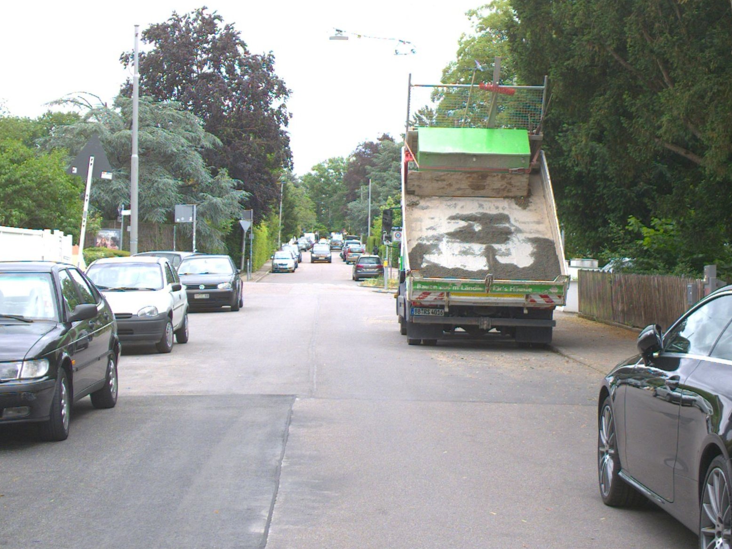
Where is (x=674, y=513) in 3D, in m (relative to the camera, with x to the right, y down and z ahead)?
(1.77, 1.36, 9.31)

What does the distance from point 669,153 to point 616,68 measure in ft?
5.73

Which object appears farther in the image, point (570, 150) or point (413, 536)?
point (570, 150)

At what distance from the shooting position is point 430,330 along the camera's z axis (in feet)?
84.1

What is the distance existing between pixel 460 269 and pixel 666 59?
4481mm

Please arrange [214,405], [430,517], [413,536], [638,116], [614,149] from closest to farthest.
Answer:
[413,536], [430,517], [214,405], [638,116], [614,149]

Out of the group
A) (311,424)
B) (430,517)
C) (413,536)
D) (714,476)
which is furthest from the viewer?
(311,424)

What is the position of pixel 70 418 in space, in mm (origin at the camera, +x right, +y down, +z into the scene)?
(-2323, 1124, 12627)

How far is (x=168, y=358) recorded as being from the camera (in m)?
22.5

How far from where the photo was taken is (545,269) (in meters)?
25.4

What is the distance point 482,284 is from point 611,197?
371 inches

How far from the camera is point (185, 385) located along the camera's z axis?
1821 centimetres

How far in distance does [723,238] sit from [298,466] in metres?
17.5

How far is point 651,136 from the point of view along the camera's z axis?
1012 inches

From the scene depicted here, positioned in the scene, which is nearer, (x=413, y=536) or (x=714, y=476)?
(x=714, y=476)

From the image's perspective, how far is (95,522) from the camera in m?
9.17

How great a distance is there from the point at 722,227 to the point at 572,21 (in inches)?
170

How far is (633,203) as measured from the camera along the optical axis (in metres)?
32.4

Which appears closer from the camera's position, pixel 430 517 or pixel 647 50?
pixel 430 517

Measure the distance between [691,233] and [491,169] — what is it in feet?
17.4

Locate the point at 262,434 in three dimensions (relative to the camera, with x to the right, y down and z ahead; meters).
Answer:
(-0.86, 1.33, 13.48)

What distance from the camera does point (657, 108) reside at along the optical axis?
25072 mm

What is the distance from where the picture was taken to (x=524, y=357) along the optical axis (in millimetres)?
23689
